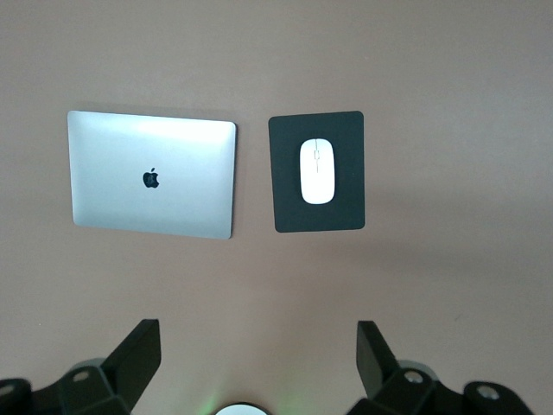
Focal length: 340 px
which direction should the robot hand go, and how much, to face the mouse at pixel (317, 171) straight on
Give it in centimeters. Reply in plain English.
The offset is 7.5cm to the right and 9.4cm up.
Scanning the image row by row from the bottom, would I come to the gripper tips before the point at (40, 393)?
No.
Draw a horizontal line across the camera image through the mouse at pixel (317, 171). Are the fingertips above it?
No.
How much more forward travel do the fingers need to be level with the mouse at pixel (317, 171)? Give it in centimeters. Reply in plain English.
Something like 41.9cm.
